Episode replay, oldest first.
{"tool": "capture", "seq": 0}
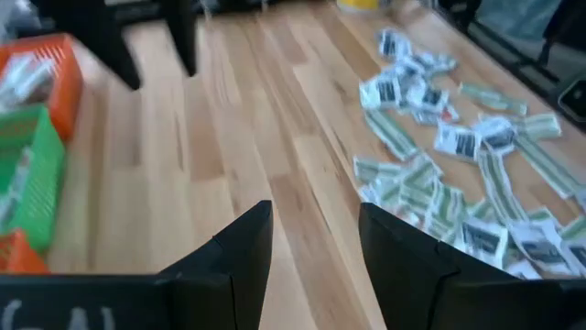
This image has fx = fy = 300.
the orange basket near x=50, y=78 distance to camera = 37.1 centimetres.
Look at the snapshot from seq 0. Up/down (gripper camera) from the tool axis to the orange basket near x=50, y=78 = Up.
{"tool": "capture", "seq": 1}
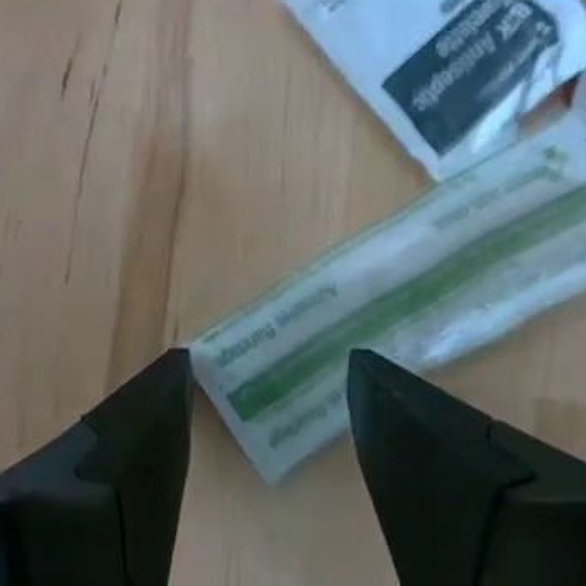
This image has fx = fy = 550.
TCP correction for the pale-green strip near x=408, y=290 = 2.8 centimetres to the right and 1.5 centimetres up.
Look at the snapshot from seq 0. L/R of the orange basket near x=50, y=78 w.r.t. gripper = Left.
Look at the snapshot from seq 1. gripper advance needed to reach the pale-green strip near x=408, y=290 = 1.1 centimetres.
